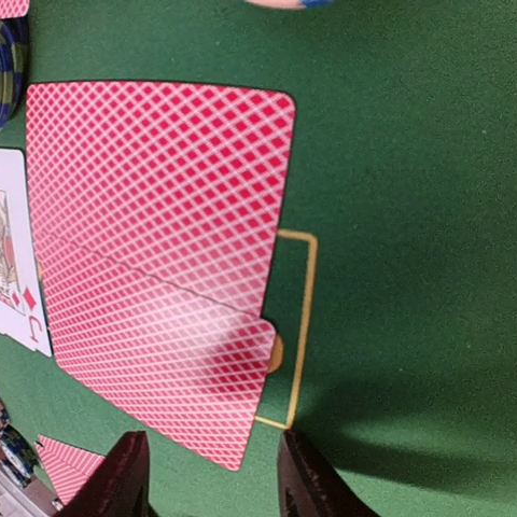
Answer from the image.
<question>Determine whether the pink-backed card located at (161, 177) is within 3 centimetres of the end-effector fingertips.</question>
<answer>No.</answer>
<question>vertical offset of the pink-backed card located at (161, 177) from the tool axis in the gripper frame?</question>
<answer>Up: 7.0 centimetres.</answer>
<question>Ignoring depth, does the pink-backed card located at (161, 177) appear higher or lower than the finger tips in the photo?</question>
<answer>Higher.</answer>
